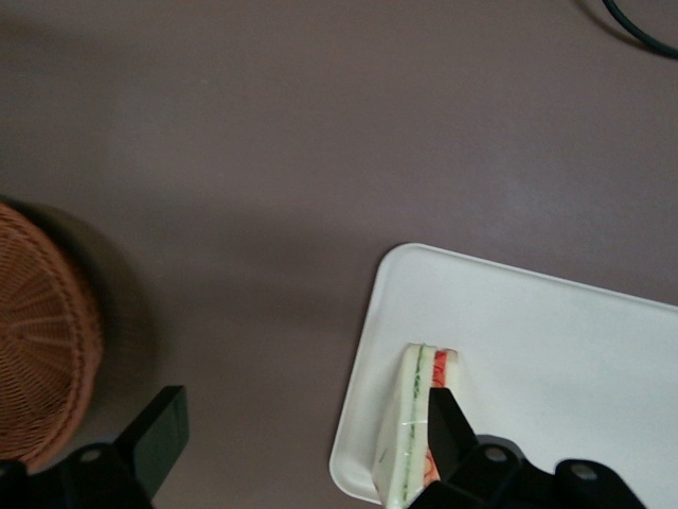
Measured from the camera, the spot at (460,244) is 0.38 metres away.
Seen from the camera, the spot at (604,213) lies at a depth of 0.37 metres.
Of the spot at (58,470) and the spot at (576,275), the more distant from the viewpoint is the spot at (576,275).
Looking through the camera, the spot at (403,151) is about 0.38 metres away.
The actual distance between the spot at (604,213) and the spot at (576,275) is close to 0.06 metres.
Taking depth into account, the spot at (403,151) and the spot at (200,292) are 0.24 metres apart.
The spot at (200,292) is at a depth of 0.42 metres.
